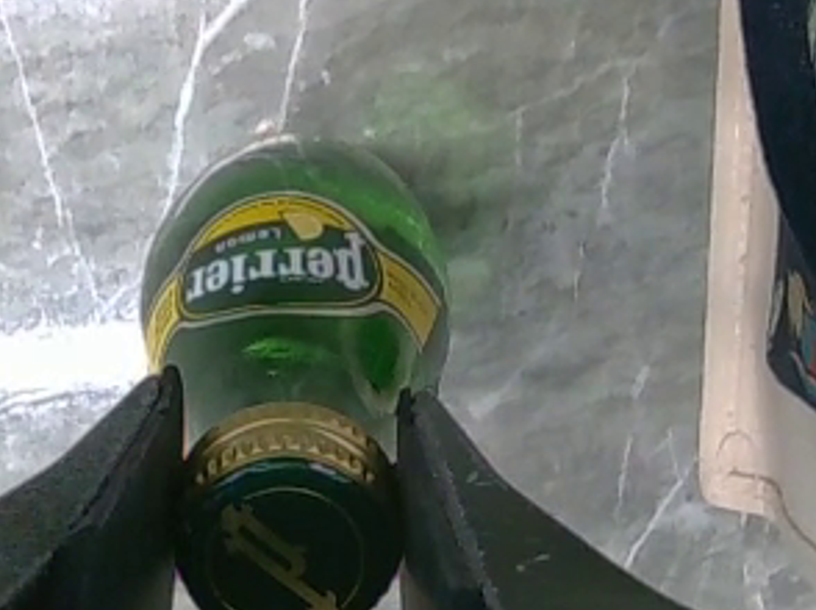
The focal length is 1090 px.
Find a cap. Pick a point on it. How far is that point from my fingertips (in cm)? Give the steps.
Where the fingertips would meet: at (297, 410), depth ~ 14.9 cm
Cap: at (292, 508), depth ~ 9.8 cm
Forward = object depth - fingertip depth = 9.8 - 14.9 = -5.1 cm
Right of the fingertips ~ 0.2 cm
Down from the fingertips ~ 0.3 cm
Distance = sqrt(forward**2 + right**2 + down**2) = sqrt((-5.1)**2 + 0.2**2 + 0.3**2) = 5.1 cm
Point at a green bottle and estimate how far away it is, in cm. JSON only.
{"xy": [292, 289], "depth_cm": 17.6}
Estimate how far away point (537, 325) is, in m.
0.35
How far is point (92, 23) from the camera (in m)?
0.33
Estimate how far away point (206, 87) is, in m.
0.34
